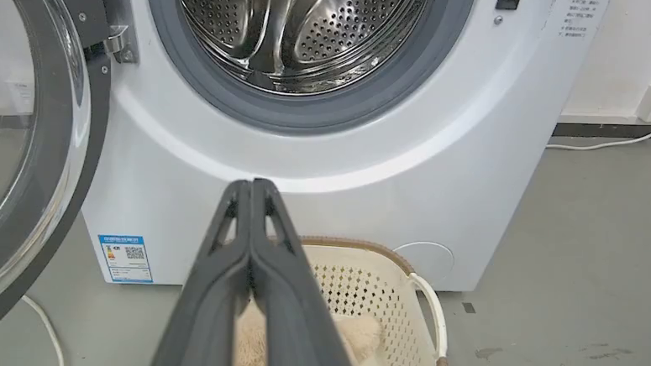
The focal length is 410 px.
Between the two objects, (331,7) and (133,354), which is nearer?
(133,354)

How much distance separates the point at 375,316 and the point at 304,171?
0.819 feet

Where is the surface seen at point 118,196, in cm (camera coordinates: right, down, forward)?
(-28.0, 1.9, 52.7)

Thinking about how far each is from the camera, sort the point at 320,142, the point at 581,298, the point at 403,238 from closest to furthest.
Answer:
the point at 320,142
the point at 403,238
the point at 581,298

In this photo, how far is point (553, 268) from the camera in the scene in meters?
0.823

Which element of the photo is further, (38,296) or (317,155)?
(38,296)

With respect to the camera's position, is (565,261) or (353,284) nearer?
(353,284)

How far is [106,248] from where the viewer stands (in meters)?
0.585

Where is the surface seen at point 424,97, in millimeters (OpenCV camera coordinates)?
(115, -101, 505)

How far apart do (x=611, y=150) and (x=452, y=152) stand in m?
0.876

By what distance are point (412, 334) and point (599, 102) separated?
3.113ft

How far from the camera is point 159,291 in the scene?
2.197 feet

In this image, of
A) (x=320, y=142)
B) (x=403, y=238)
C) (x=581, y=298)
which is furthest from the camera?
(x=581, y=298)

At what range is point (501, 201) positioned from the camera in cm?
59.2

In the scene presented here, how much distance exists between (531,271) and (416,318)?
370mm

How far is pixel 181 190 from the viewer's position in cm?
53.0

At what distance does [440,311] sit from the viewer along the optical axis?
1.628 ft

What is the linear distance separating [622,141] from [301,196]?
106.2 centimetres

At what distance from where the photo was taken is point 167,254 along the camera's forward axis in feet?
1.979

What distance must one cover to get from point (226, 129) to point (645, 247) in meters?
0.861

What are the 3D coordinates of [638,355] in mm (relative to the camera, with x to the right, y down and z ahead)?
(477, 264, 692)

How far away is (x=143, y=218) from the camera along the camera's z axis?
55.6 centimetres

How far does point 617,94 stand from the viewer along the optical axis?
1152 mm
